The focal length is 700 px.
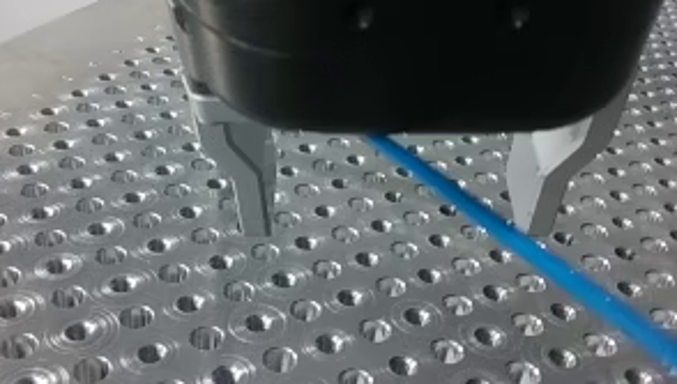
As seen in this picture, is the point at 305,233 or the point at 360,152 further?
the point at 360,152

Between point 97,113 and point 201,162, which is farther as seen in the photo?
point 97,113

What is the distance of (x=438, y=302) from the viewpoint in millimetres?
203

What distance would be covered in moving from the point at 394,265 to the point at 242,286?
0.05m

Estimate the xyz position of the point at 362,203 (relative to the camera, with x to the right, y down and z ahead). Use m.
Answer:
(0.009, 0.004, 0.247)

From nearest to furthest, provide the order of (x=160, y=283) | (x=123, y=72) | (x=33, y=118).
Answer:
(x=160, y=283)
(x=33, y=118)
(x=123, y=72)

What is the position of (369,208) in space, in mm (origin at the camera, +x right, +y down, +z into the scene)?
(11, 6, 246)

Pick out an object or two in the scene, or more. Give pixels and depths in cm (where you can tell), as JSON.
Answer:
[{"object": "perforated table", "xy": [77, 346], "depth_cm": 17.4}, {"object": "blue cable", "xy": [563, 286]}]

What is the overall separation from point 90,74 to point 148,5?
4.05 inches

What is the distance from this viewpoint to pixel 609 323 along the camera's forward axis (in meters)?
0.20

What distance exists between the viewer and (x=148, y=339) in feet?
0.59

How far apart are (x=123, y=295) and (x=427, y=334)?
8.4 centimetres

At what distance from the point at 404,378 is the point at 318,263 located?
0.166 feet

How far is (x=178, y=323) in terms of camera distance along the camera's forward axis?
0.18 meters

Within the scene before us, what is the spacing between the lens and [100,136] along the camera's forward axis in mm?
266

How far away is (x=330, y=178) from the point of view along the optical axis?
10.10 inches

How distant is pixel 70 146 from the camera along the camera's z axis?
0.26 metres

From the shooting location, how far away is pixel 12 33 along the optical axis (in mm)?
1441
